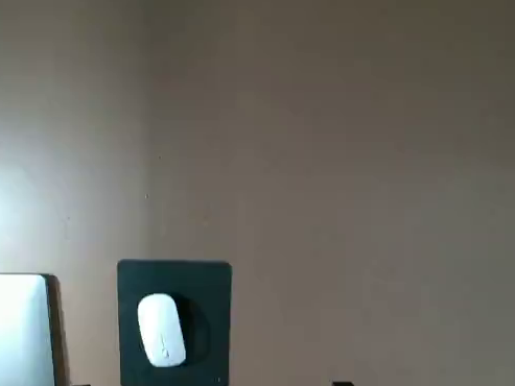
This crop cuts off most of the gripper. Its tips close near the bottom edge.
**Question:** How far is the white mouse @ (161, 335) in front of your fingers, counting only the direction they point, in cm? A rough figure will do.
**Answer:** around 40 centimetres

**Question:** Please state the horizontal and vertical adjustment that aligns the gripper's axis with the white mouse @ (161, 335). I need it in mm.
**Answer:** 101 millimetres to the left and 122 millimetres down

